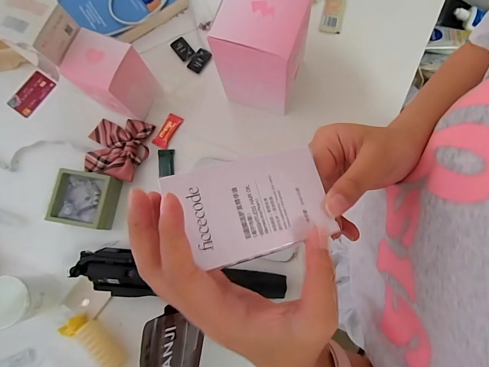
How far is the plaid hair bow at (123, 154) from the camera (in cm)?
52.4
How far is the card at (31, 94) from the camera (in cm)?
56.1
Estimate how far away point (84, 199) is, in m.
0.480
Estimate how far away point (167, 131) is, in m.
0.535
